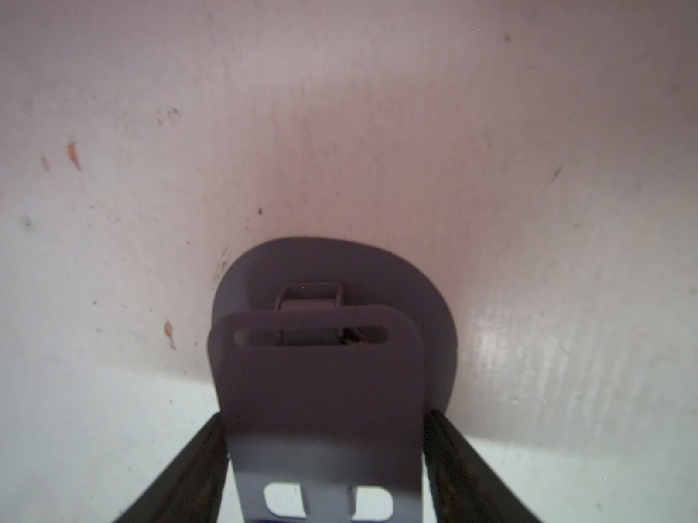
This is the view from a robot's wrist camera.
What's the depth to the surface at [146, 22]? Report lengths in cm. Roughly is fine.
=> Approx. 8 cm
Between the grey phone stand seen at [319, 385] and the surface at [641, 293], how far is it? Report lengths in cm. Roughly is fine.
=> Approx. 9 cm
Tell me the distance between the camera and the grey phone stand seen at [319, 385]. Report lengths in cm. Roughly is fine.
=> Approx. 8 cm
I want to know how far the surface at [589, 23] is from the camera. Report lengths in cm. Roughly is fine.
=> Approx. 7 cm
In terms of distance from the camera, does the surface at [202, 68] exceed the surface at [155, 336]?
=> No
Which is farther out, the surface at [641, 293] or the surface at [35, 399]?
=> The surface at [35, 399]
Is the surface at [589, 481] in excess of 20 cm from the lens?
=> No
